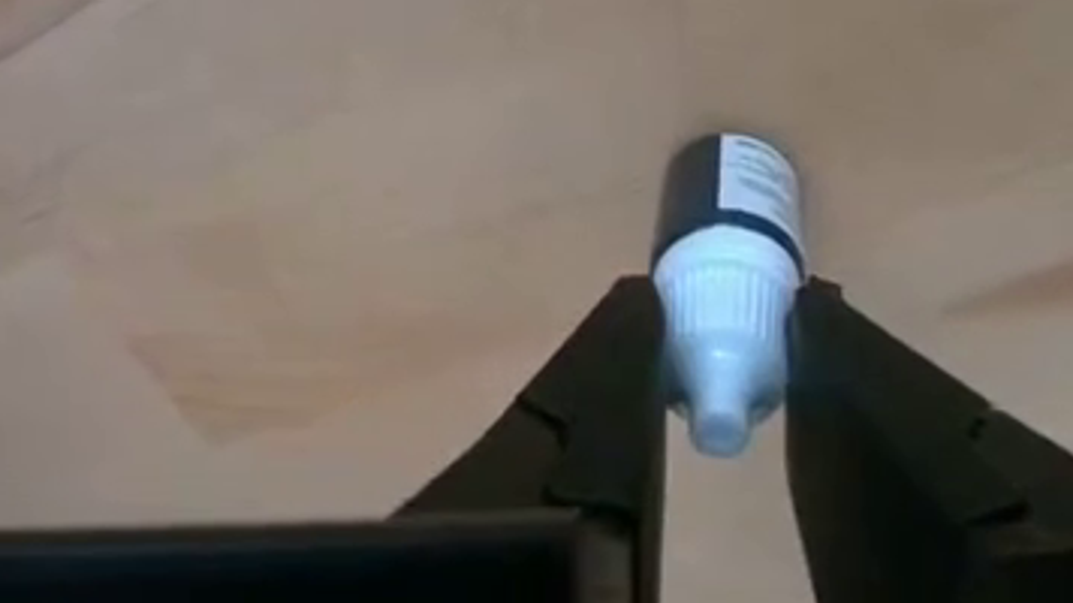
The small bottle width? 1.4 cm
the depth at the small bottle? 10.2 cm
